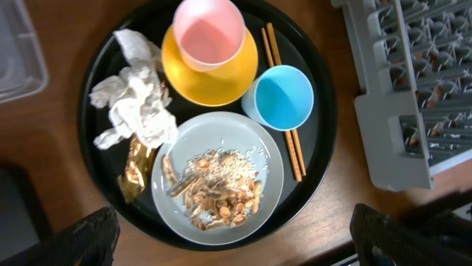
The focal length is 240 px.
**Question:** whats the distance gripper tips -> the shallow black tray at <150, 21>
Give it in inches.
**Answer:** 12.3 in

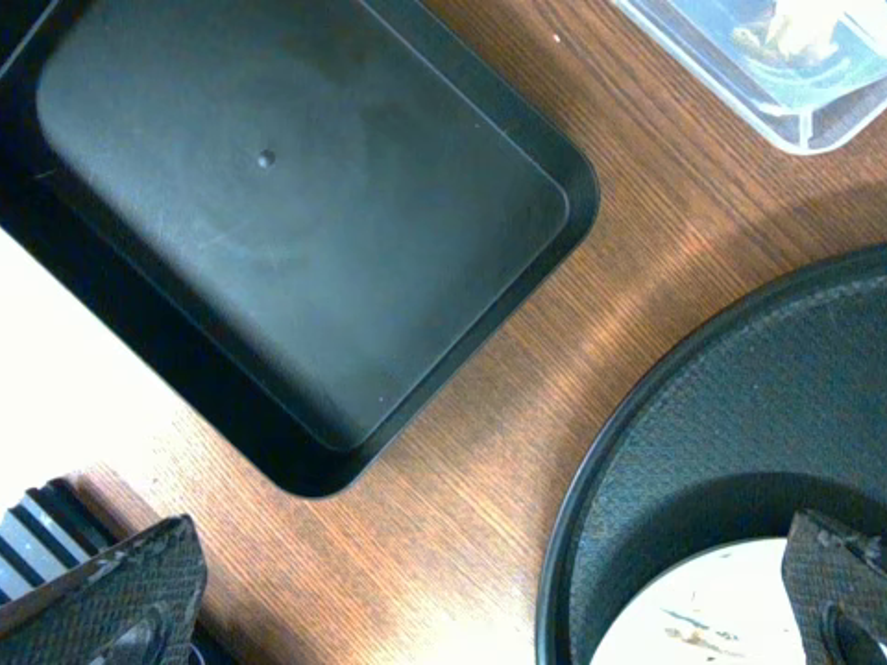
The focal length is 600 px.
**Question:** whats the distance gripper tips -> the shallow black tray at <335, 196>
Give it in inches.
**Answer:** 8.7 in

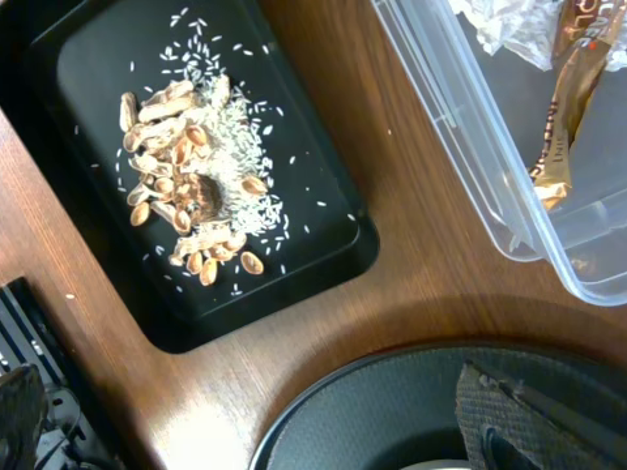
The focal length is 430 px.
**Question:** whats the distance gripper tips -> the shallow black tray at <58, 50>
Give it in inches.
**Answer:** 12.3 in

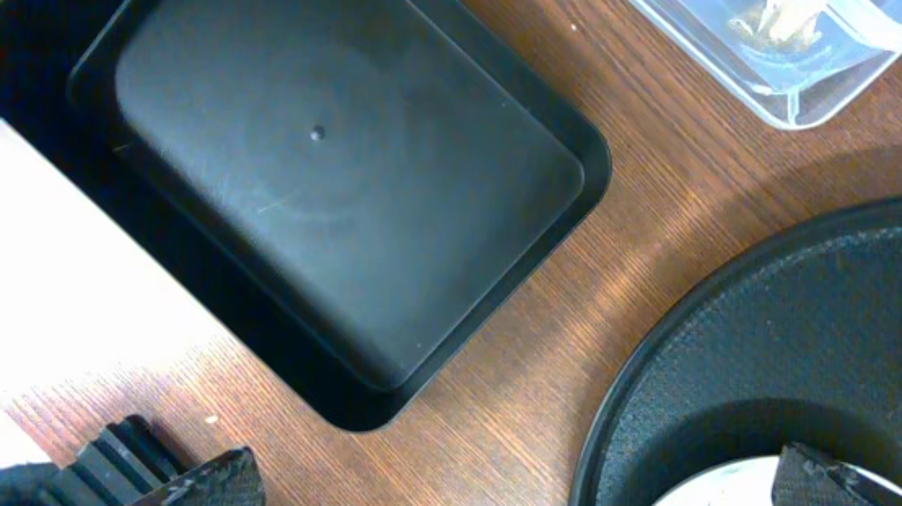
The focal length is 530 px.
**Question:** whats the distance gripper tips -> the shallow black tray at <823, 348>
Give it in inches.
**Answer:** 9.3 in

